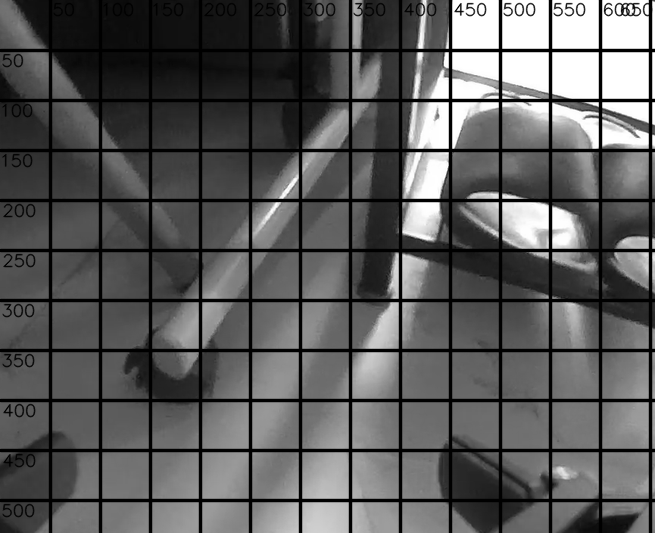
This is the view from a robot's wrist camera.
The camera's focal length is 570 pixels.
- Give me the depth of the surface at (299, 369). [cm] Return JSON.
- {"answer_cm": 36.4}
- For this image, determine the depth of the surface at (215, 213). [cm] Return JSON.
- {"answer_cm": 47.2}
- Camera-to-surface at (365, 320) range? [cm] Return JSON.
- {"answer_cm": 39.6}
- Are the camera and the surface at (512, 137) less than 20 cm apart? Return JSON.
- {"answer": false}
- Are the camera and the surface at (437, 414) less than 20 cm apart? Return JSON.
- {"answer": false}
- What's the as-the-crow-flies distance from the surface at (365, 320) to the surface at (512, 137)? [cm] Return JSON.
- {"answer_cm": 16.9}
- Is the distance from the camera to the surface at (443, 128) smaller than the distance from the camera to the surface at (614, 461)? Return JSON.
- {"answer": false}
